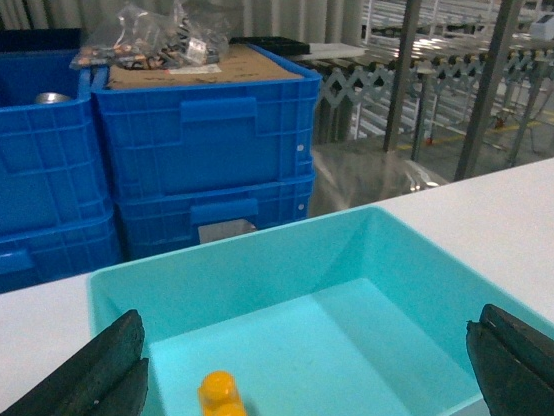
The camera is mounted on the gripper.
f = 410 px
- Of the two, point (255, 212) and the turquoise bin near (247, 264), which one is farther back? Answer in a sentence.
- Comparing the turquoise bin near (247, 264) and point (255, 212), the more distant object is point (255, 212).
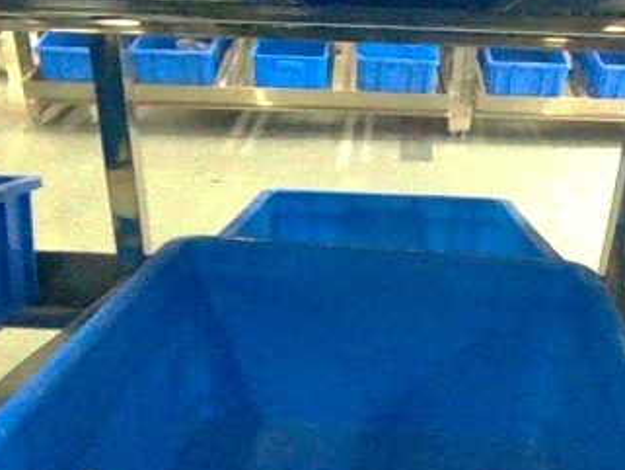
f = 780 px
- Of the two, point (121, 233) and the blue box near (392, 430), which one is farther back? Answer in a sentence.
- Comparing the blue box near (392, 430) and point (121, 233), the more distant object is point (121, 233).
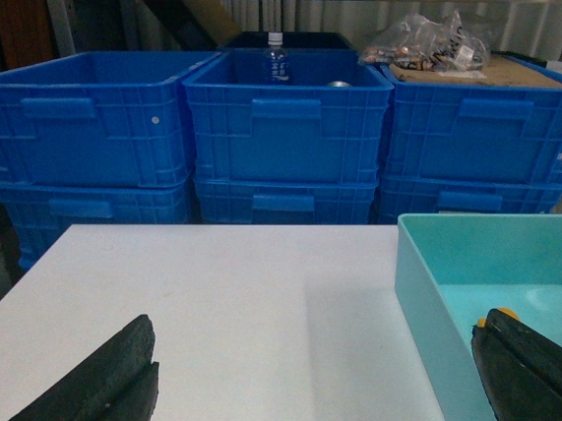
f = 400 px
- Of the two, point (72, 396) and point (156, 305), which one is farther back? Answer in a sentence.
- Comparing point (156, 305) and point (72, 396), the more distant object is point (156, 305).
